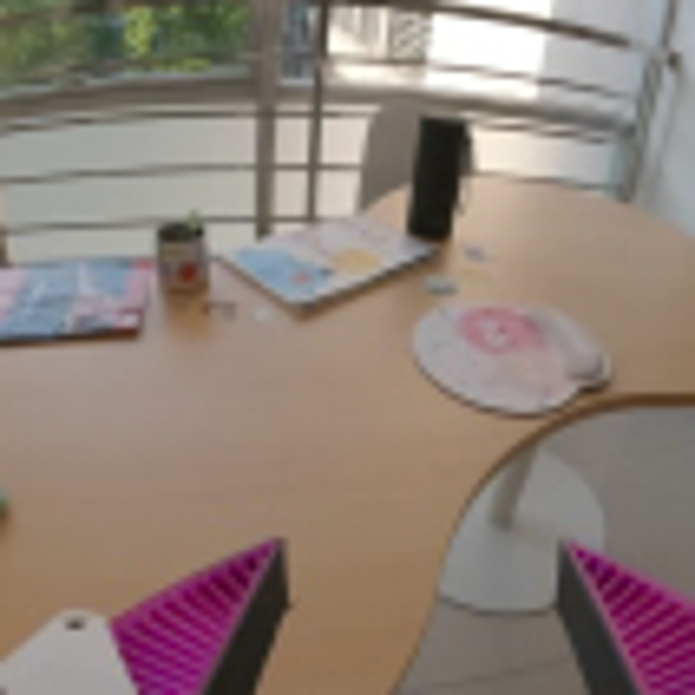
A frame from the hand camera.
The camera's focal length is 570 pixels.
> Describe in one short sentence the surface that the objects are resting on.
The objects are resting on a light brown wooden table with a curved edge.
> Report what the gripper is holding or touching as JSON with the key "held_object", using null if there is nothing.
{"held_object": null}
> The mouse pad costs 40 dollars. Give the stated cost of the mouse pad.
40 dollars
> How much more depth does the metal railing at (278, 81) have than point (599, 508)? (in meters) Digits only.
0.453
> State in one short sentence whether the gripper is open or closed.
The gripper is open.
